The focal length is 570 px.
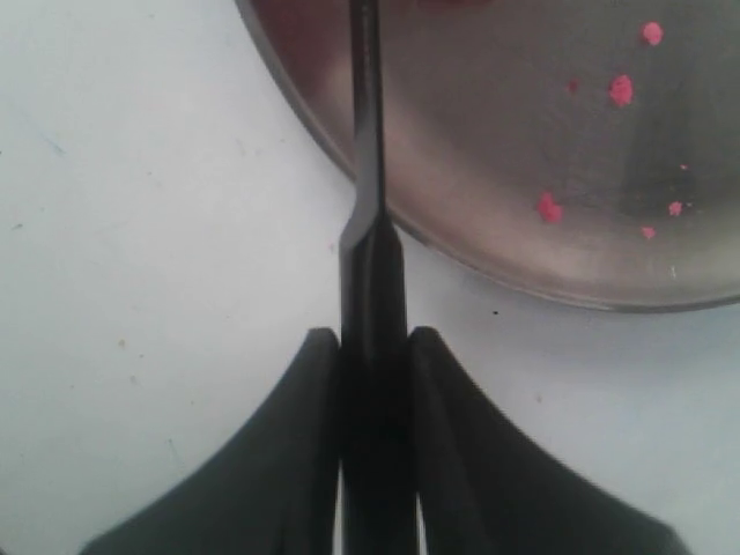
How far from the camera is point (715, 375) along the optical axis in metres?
0.195

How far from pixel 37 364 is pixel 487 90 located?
0.499 feet

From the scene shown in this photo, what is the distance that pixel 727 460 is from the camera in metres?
0.204

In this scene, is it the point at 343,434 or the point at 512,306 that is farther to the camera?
the point at 512,306

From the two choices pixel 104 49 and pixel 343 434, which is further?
pixel 104 49

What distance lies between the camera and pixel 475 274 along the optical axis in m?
0.181

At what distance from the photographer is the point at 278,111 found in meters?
0.158

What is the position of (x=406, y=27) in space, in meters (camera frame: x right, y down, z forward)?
(0.010, -0.061, 0.156)

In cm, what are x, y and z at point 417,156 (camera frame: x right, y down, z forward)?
(1.4, -2.7, 16.4)

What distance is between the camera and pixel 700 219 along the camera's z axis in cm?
18.0

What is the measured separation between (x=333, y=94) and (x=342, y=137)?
0.011 meters

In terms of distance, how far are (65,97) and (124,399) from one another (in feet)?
0.288

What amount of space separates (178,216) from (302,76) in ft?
0.172

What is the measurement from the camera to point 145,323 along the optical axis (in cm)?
16.8

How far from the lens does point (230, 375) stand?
17.5 cm

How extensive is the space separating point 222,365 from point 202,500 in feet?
0.366

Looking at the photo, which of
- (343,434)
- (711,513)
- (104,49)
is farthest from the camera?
(711,513)

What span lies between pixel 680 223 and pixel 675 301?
0.024m

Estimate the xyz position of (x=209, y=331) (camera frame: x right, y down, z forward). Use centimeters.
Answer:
(-4.8, 2.4, 17.1)

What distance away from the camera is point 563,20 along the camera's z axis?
0.532 feet

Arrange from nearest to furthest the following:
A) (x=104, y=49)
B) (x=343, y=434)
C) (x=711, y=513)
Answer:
(x=343, y=434) → (x=104, y=49) → (x=711, y=513)

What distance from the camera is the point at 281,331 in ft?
0.568
